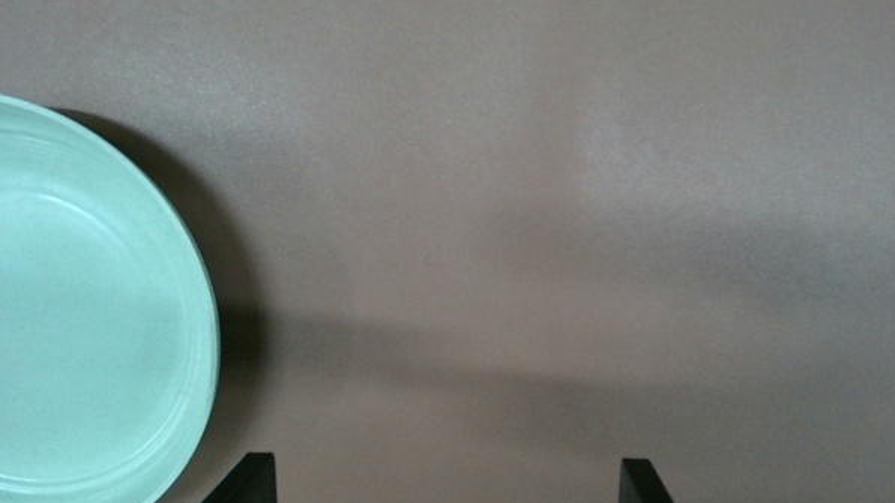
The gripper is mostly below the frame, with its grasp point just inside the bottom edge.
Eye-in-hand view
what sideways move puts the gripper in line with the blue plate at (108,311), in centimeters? Left 16.0 centimeters.
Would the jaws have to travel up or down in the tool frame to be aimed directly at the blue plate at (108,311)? Up.
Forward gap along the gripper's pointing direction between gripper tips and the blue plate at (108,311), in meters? 0.099 meters.
